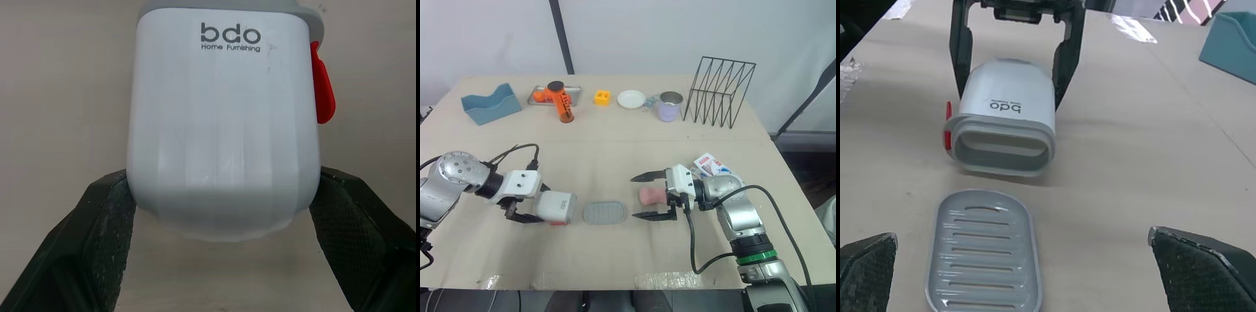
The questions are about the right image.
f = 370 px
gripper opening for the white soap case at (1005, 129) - 6.2 cm
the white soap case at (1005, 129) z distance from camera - 22.6 cm
